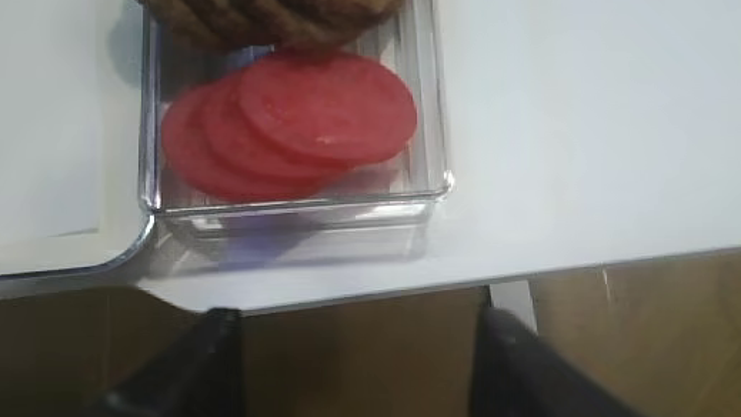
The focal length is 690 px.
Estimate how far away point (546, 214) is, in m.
0.336
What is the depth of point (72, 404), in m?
1.100
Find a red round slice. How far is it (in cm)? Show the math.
Location: (337, 109)
Edge pixels: (240, 106), (415, 111)
Size in pixels = sqrt((415 - 240)^2 + (111 - 106)^2) = 175 px
Real size: about 8.3 cm
Depth = focal length * real size / size in pixels = 690 * 8.3 / 175 = 32.7 cm
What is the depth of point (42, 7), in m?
0.375
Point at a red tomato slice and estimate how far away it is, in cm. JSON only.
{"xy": [236, 144], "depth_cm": 30.2}
